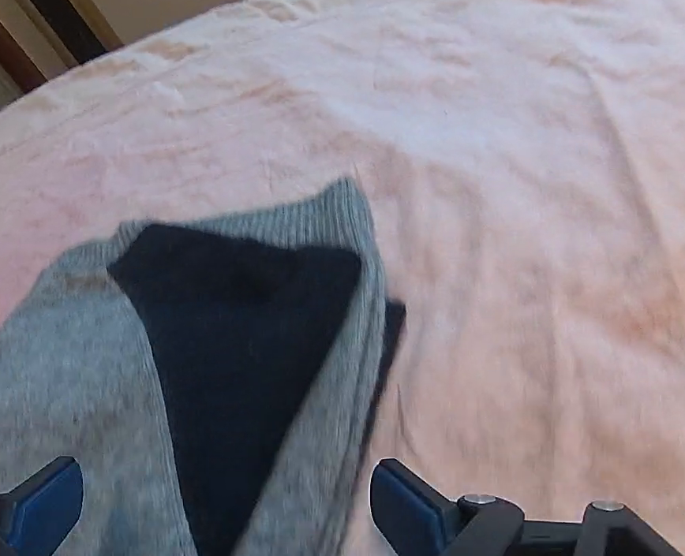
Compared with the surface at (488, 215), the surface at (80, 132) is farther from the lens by 271mm.
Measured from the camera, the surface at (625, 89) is 260mm away.
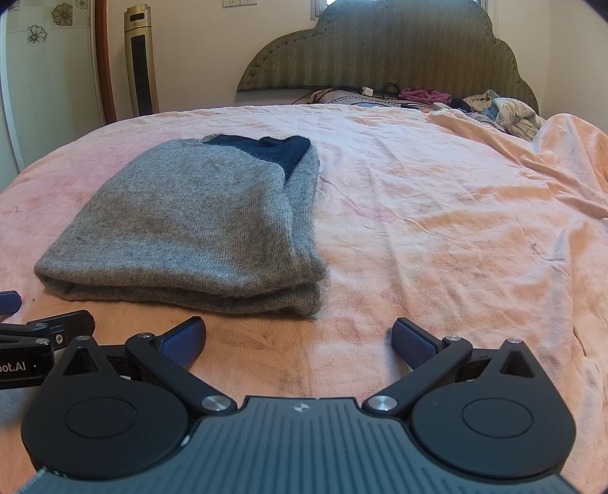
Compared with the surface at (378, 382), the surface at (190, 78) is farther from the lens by 1040mm.
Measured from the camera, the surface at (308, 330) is 144mm away.
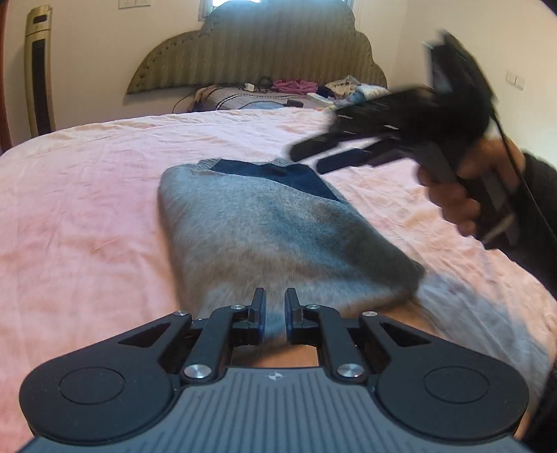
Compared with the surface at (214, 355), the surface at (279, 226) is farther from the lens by 171mm.
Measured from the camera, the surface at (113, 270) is 211mm away.
